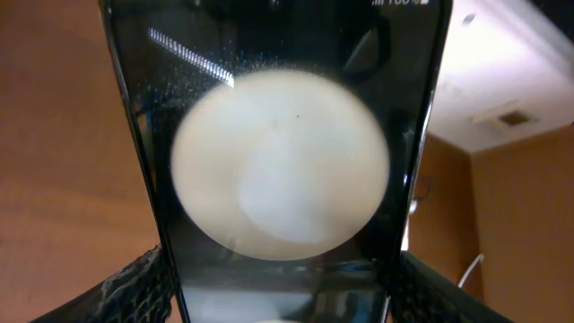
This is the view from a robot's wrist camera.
Okay, the point at column 504, row 184 versus the point at column 404, row 139: which one's closer to the camera?
point at column 404, row 139
How far into the scene is the phone at column 278, row 170, counting from the camera (millimeters)? Number only.
76
Taking 45 mm as the threshold, is the point at column 214, row 80 beyond it from the camera? Return a boolean.
true
Report the depth value at the point at column 528, row 264. Measure in millimeters. Number only.
832
Now find how far the point at column 261, row 243 is from the phone at column 278, row 170. Measure in millimeters. Number only.
24
Please report the distance between the lens and the point at column 256, row 159. Measure in millimeters. Number only.
75
Report the depth value at the point at column 261, row 243. Measure in millimeters. Number only.
86
